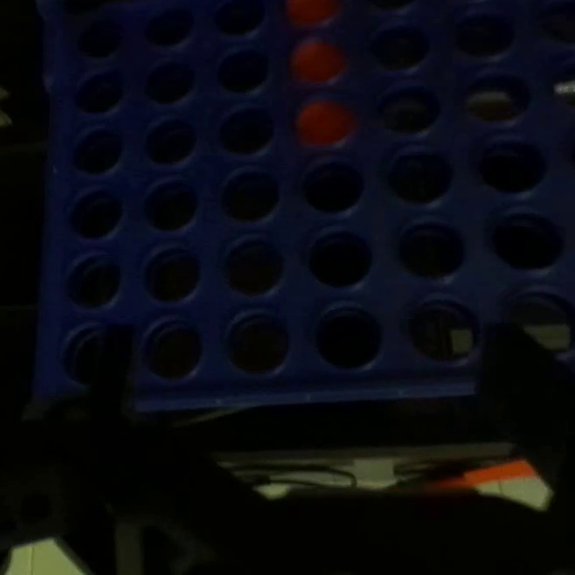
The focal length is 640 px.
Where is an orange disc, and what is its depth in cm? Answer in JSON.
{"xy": [326, 119], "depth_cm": 27.6}
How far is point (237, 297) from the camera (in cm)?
25.9
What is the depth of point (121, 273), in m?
0.273
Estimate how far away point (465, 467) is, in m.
0.420
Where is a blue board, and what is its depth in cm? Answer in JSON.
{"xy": [369, 171], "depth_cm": 26.3}
